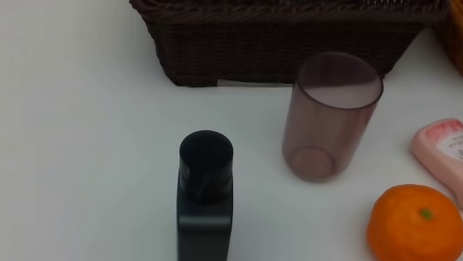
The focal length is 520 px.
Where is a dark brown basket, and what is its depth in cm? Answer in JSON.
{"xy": [283, 31], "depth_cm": 46.8}
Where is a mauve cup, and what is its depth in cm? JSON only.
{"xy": [329, 116], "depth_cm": 38.8}
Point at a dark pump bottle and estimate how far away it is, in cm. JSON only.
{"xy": [205, 219], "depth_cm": 29.6}
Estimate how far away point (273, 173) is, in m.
0.476
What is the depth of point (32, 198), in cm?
43.9
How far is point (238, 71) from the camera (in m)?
0.514
